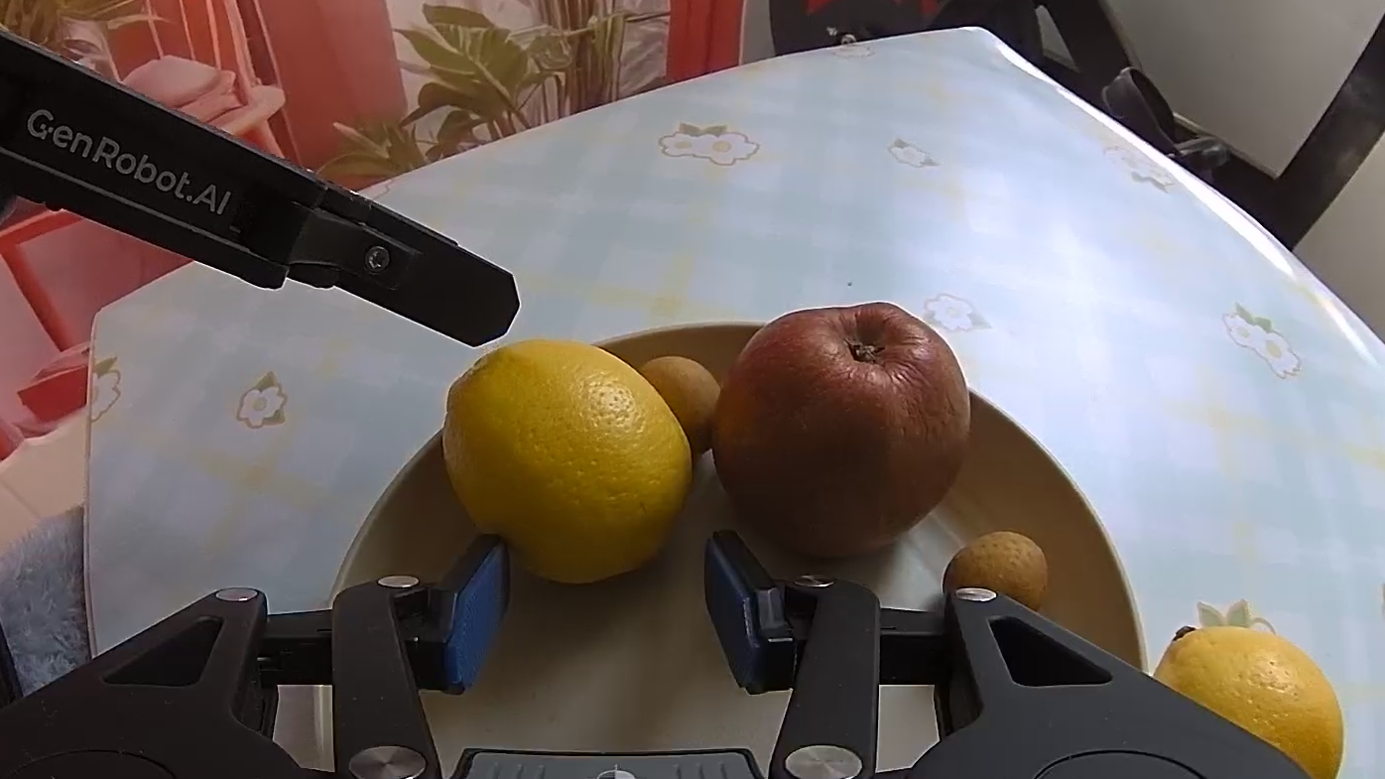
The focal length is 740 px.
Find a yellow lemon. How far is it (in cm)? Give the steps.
Pixel: (566, 457)
Edges: (464, 374), (666, 536)
Apparent size = √((666 − 464)² + (536 − 374)²) = 259 px
True size ≈ 6.0 cm
Depth = focal length × true size / apparent size = 740 × 6.0 / 259 = 17.1 cm
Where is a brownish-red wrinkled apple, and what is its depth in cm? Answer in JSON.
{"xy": [841, 422], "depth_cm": 15.7}
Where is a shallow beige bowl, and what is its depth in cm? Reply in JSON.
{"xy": [616, 663], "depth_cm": 17.5}
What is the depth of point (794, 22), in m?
1.01
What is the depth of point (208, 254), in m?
0.10
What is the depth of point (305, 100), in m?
0.59
